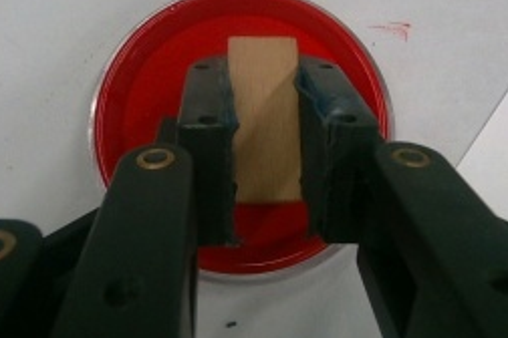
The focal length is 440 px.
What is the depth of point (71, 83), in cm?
13.0
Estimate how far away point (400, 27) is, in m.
0.134
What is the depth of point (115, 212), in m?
0.062
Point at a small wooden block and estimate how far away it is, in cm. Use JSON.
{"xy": [265, 97], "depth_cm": 8.9}
